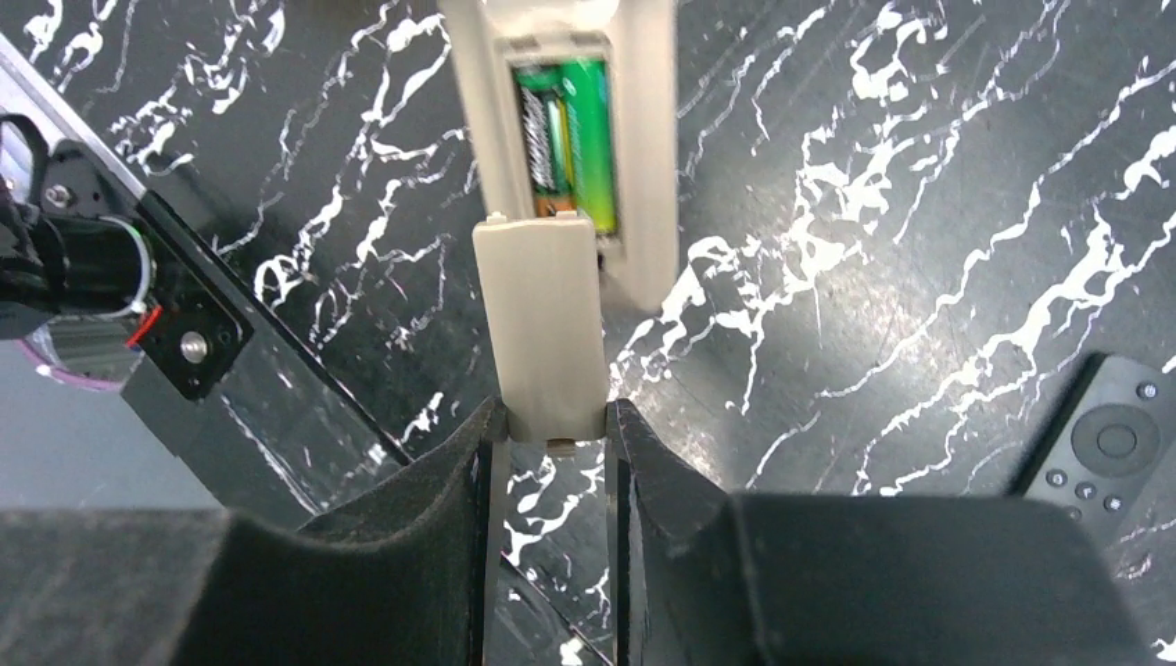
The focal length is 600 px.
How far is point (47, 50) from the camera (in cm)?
41.4
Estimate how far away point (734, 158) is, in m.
0.30
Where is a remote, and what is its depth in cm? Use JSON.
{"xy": [1104, 447], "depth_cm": 25.9}
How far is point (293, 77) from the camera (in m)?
0.36
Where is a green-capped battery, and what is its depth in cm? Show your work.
Position in the image: (585, 75)
Endpoints: (583, 58), (595, 228)
Size in pixels = sqrt((595 - 583)^2 + (228 - 58)^2) = 170 px
Real size ≈ 3.9 cm
Depth = focal length * real size / size in pixels = 600 * 3.9 / 170 = 13.8 cm
